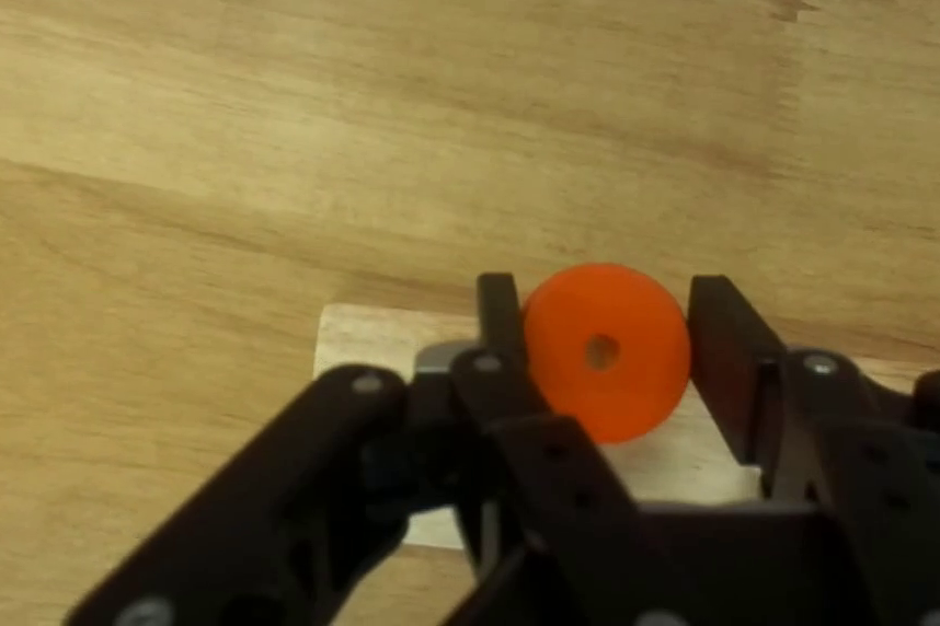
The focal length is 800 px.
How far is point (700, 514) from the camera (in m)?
0.096
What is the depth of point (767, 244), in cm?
20.9
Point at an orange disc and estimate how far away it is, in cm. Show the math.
Position in the image: (602, 315)
Opposite edges: (597, 264), (620, 441)
Apparent size = √((620 − 597)² + (441 − 264)²) = 178 px
Actual size ≈ 3.7 cm
Distance = focal length × actual size / apparent size = 800 × 3.7 / 178 = 16.6 cm
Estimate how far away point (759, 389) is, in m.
0.131
